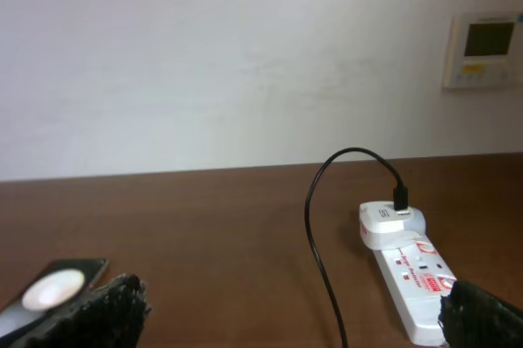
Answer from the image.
Input: In the approach direction, what's the distance between the fingertips and the phone at column 69, row 275?
(A) 208 millimetres
(B) 109 millimetres
Output: A
Input: Give the horizontal offset in the image from the fingertips to the phone at column 69, row 275.
(A) 262 millimetres to the left
(B) 262 millimetres to the right
Output: A
